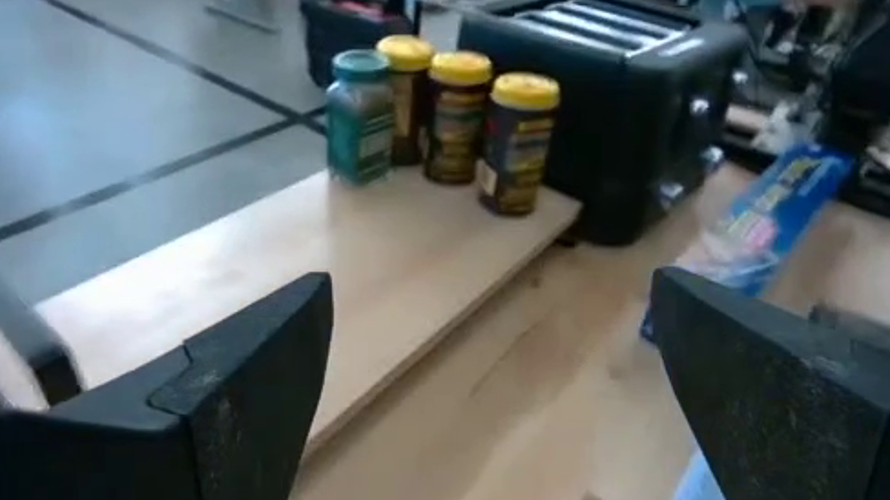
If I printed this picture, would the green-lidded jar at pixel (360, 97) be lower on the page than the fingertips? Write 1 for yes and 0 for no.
0

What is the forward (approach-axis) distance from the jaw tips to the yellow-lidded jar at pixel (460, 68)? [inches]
15.0 inches

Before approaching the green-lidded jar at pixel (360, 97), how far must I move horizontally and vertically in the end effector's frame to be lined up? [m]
0.067 metres left and 0.034 metres down

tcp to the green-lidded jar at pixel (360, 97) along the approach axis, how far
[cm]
36.7 centimetres

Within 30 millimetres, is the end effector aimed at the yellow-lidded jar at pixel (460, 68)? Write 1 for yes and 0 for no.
1

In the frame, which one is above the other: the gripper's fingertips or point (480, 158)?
point (480, 158)

